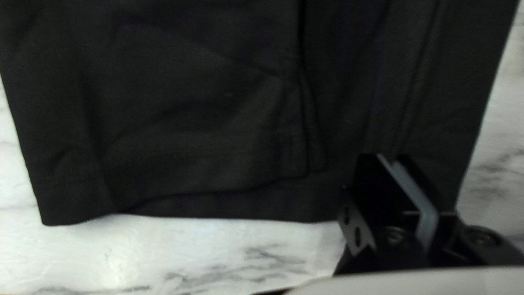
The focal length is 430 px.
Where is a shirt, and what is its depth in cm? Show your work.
Location: (179, 109)
Endpoints: (5, 90), (489, 90)
Size in pixels = 489 − 5 = 484 px
True size ≈ 21.8 cm
Depth = focal length × true size ÷ size in pixels = 430 × 21.8 ÷ 484 = 19.4 cm
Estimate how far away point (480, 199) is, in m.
0.23
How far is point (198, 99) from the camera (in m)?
0.20
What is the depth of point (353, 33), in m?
0.19
